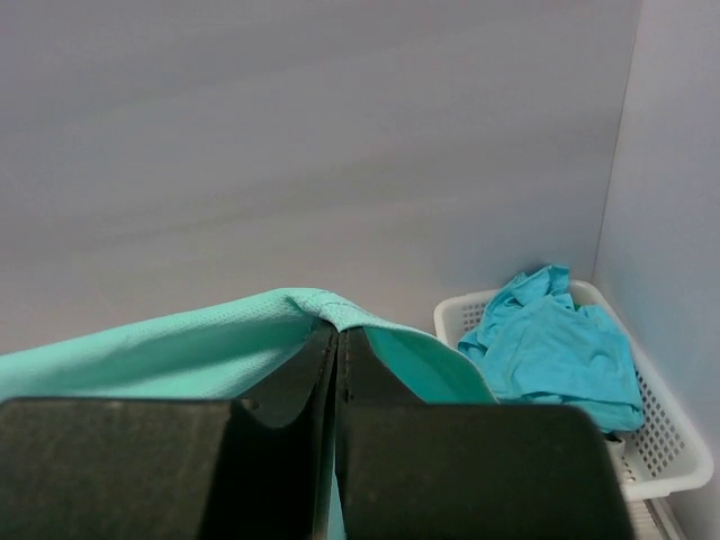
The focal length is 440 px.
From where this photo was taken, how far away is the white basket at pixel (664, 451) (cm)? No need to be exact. 53
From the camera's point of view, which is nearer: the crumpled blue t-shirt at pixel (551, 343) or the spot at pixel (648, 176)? spot at pixel (648, 176)
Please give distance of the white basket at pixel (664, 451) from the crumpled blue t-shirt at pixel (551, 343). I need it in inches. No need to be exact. 7
